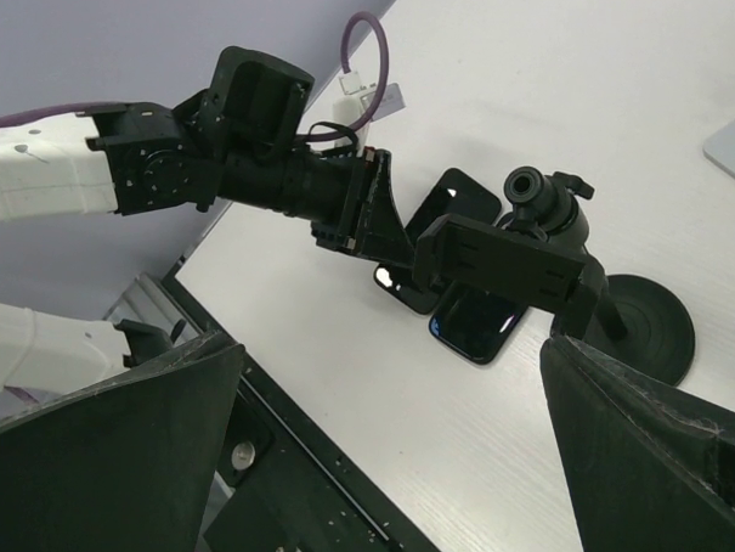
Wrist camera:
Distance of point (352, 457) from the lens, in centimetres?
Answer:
50.5 cm
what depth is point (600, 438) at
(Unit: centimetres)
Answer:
10.6 cm
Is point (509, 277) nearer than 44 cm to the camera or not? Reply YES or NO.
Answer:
YES
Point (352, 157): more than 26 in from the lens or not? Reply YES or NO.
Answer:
NO
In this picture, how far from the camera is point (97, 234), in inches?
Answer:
29.3 in
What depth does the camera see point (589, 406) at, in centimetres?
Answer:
11.2 cm
